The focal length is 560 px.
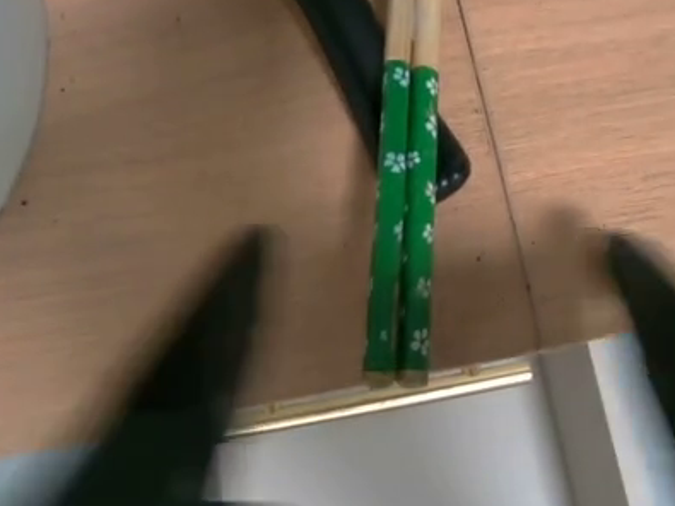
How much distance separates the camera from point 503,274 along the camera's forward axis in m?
0.150

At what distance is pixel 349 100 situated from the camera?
0.150m

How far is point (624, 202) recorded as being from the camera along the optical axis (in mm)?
152

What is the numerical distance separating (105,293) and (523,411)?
0.447 metres

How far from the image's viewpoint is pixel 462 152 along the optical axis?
145 millimetres

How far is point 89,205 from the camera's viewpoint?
0.163m

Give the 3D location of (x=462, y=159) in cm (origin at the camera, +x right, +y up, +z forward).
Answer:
(3.3, 2.5, 14.4)

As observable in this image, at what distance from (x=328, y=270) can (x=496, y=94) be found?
0.073 metres

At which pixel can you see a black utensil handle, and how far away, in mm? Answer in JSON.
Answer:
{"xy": [340, 36], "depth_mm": 148}

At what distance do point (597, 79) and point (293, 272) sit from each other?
0.356 feet

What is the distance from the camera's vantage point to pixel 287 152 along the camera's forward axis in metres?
0.163

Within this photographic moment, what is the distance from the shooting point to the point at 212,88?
0.170m

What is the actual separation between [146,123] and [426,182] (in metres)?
0.087

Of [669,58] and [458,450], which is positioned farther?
[458,450]

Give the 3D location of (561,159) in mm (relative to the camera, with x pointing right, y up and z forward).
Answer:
(65, 27, 157)

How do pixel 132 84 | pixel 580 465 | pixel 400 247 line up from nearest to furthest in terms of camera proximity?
pixel 400 247 → pixel 132 84 → pixel 580 465

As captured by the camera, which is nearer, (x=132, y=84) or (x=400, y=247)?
(x=400, y=247)

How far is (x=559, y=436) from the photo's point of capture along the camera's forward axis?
504mm
